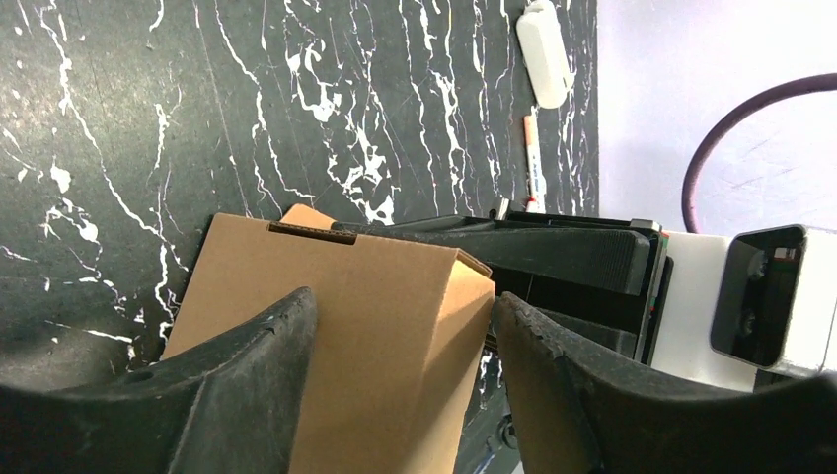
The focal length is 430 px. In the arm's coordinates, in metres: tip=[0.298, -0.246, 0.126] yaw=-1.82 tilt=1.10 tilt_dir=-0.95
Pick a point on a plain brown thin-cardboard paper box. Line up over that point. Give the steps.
Plain brown thin-cardboard paper box: pixel (402, 291)
Going straight down, the gripper lands at: (404, 291)
Error right in the image ≈ -0.013 m
Error up in the image ≈ 0.005 m
Image right, in the arm's axes = (cos(yaw), sin(yaw)) = (cos(-1.82), sin(-1.82)) = (-0.247, -0.969)
Image up, in the arm's axes = (-sin(yaw), cos(yaw)) = (0.969, -0.247)
Move = error right × image right + error up × image up = -0.013 × (-0.247, -0.969) + 0.005 × (0.969, -0.247) = (0.008, 0.011) m
Target = tip + move = (0.298, -0.246) + (0.008, 0.011) = (0.306, -0.235) m
Distance to move = √(0.008² + 0.011²) = 0.014 m
Lined up before the move (within 0.02 m)? 0.014 < 0.02, so yes
